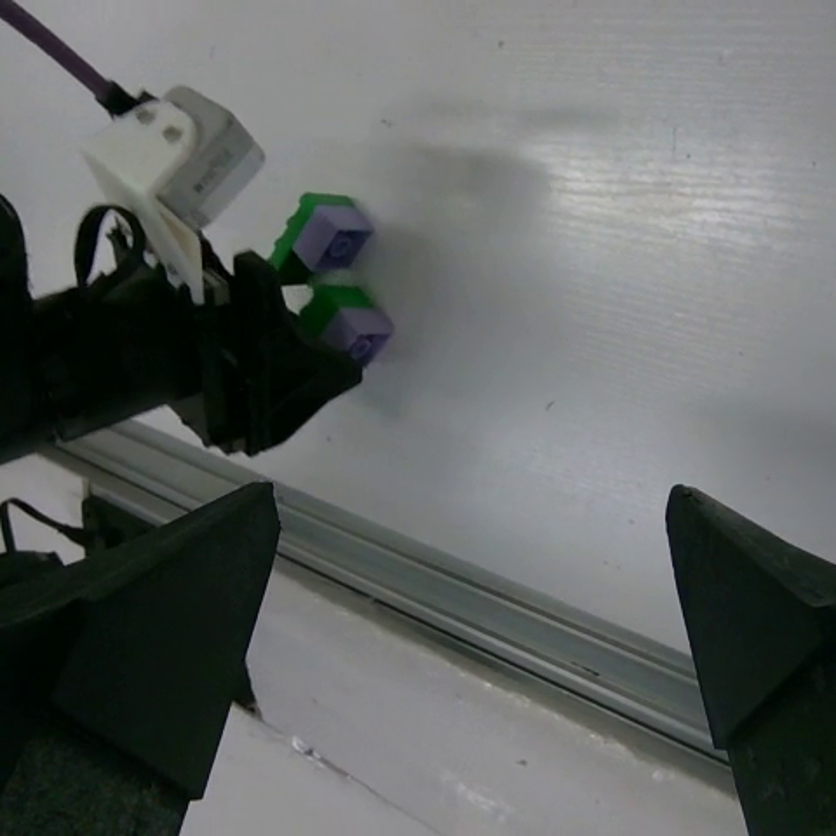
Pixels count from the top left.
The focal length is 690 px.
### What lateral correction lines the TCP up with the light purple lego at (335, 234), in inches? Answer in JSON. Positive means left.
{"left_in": 3.4}

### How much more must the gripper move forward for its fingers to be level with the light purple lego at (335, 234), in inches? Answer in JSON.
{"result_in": 9.4}

